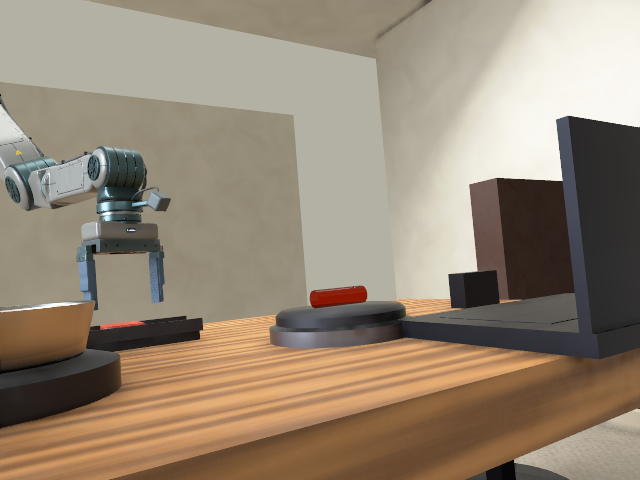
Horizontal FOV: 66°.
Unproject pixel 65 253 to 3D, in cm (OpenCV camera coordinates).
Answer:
(-225.3, 12.0, 436.4)

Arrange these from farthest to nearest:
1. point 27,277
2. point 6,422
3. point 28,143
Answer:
point 27,277
point 28,143
point 6,422

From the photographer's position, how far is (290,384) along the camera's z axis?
431mm

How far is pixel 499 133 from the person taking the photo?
3.010m

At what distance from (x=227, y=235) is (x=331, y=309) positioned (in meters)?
4.599

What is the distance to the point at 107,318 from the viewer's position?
4492 millimetres

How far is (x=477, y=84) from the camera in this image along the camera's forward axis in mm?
3139

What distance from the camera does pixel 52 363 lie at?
0.426 m

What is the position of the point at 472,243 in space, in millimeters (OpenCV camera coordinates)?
(995, 23, 3217)

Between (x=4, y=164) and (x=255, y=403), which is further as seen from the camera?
(x=4, y=164)

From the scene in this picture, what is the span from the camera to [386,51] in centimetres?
388.7

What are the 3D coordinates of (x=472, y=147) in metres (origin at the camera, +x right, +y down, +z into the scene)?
(0.987, -0.599, 3.191)

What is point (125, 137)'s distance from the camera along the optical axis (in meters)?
4.723

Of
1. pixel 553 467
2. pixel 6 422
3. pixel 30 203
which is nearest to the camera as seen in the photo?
pixel 6 422

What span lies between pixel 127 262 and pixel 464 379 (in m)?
4.645

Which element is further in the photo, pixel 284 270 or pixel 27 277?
pixel 284 270

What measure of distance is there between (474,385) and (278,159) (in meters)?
5.309

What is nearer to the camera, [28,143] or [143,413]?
[143,413]

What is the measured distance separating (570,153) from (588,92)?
2483 mm

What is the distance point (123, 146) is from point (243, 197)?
50.62 inches

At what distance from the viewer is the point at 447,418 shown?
37.2cm

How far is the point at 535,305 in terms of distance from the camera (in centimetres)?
70.2

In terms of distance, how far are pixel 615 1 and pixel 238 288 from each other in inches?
156.21
